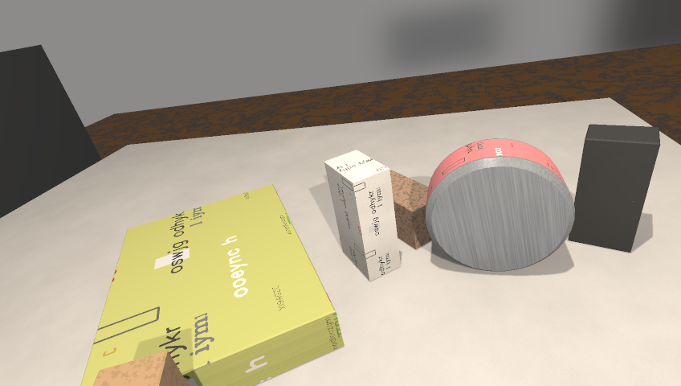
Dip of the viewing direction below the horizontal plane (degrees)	29
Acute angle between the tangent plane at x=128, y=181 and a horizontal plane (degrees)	0
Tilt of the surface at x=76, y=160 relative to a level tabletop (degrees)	90
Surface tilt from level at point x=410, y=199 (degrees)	0
